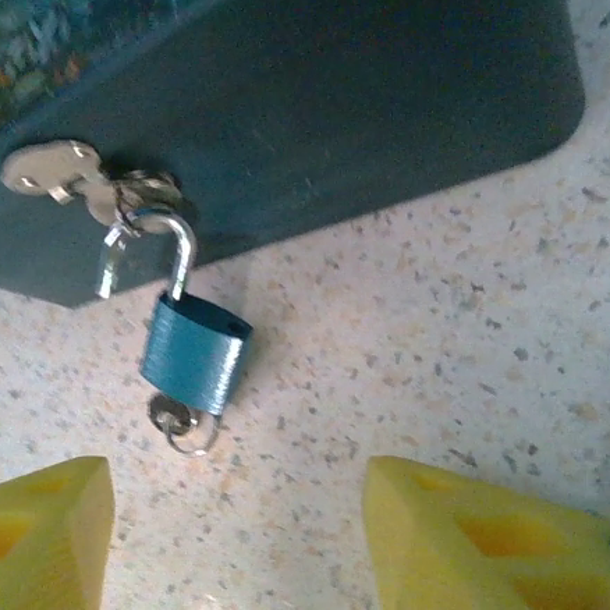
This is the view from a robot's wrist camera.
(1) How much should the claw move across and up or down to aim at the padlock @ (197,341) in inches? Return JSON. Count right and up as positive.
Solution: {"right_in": -0.4, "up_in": 0.1}
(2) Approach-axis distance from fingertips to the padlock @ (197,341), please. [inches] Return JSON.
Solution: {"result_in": 1.5}
